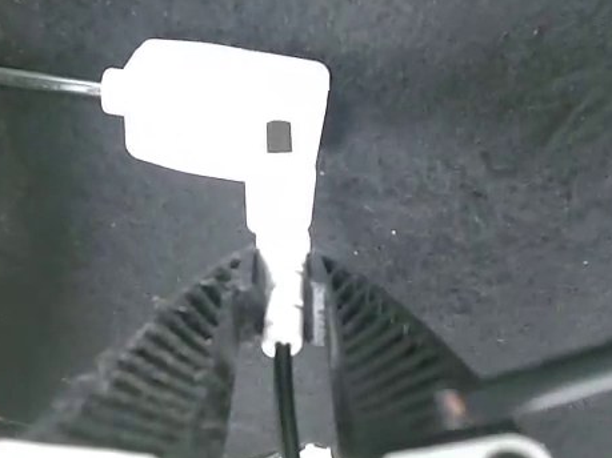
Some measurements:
the surface at 259,273 range from camera: 5 inches
the white block at 206,111 / the surface at 180,445 distance: 3 inches
depth of the surface at 147,353: 4 inches
estimated depth of the white block at 206,111: 5 inches
sensor-to-thin white held plug at 287,211 distance: 5 inches
